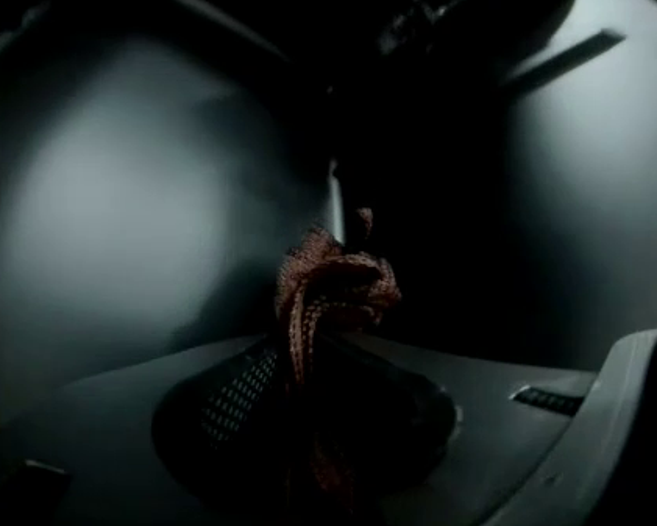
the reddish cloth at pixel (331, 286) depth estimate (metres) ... 0.119
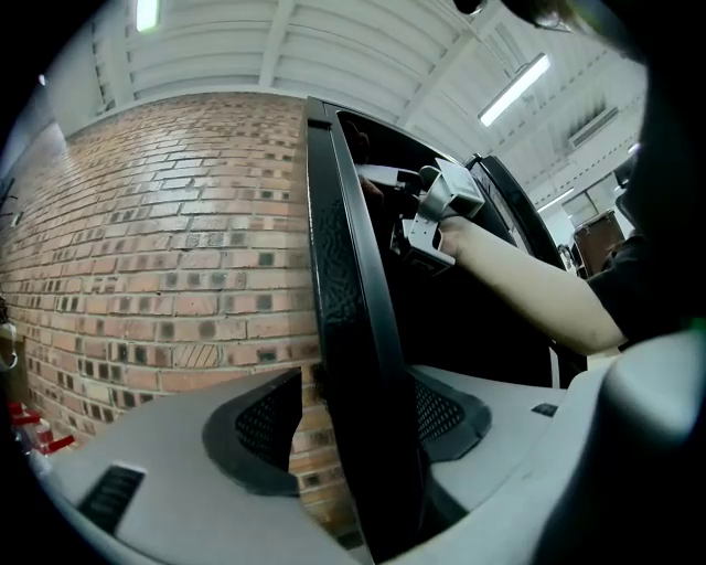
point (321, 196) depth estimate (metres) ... 0.094
